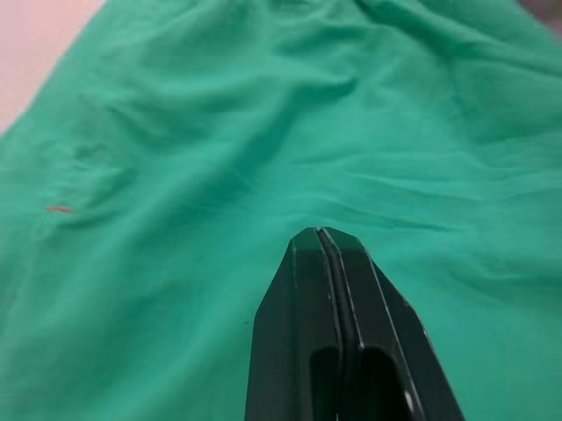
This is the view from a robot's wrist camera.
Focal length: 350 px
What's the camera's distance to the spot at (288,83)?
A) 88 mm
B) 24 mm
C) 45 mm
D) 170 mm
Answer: D
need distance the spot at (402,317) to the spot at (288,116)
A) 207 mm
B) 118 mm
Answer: B
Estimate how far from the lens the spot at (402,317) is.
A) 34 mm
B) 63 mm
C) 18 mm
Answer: B
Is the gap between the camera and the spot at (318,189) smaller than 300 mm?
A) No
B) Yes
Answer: B
